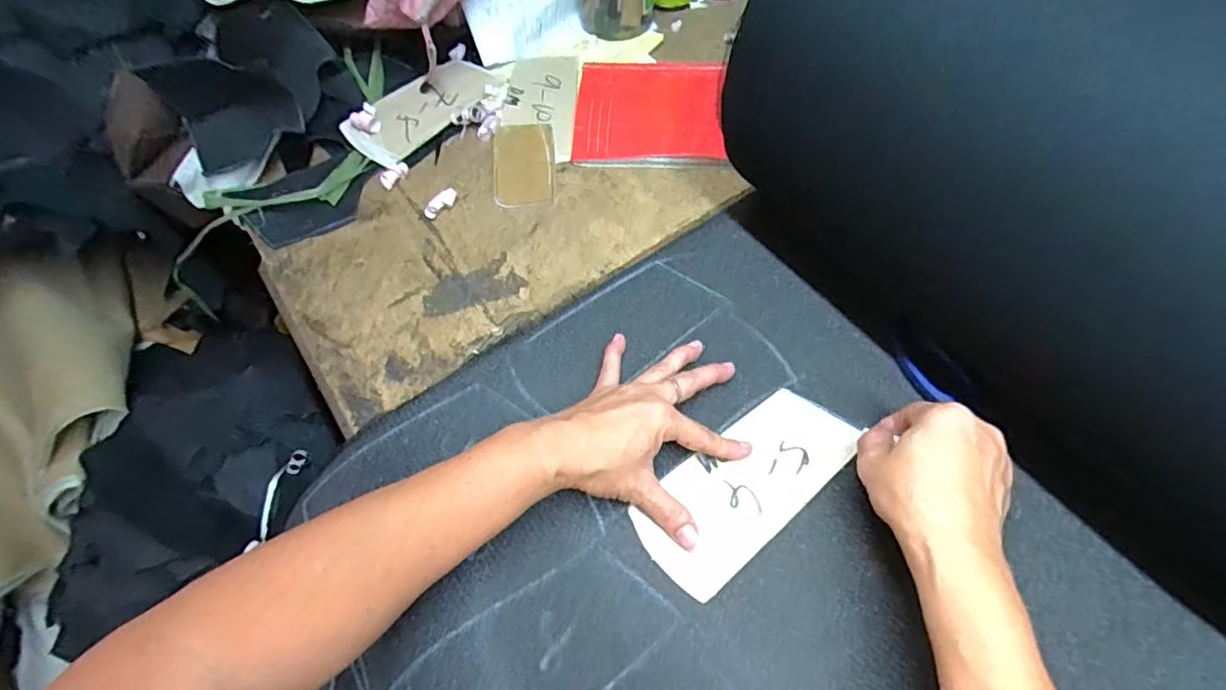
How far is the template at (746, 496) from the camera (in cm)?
38.2
